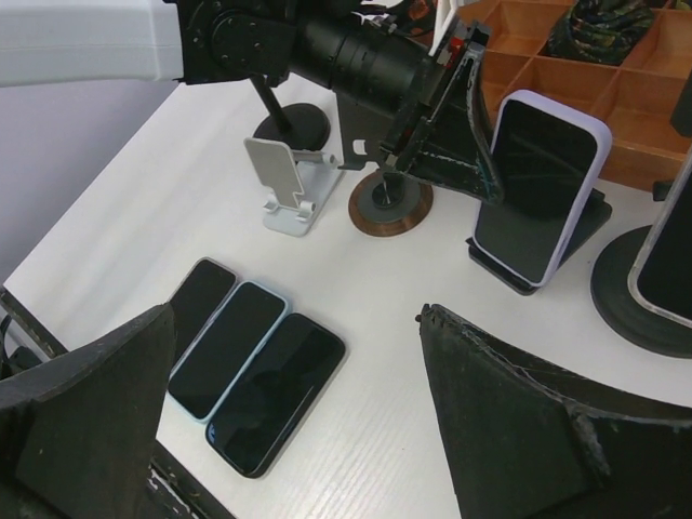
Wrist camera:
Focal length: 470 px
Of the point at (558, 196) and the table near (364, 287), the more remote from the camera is the table near (364, 287).
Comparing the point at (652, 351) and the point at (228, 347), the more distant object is the point at (228, 347).
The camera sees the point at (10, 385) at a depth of 79 mm.
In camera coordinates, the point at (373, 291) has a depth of 471 mm.
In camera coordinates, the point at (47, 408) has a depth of 70 mm.
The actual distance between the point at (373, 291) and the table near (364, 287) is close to 11 mm.
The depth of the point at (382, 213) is 507 mm.
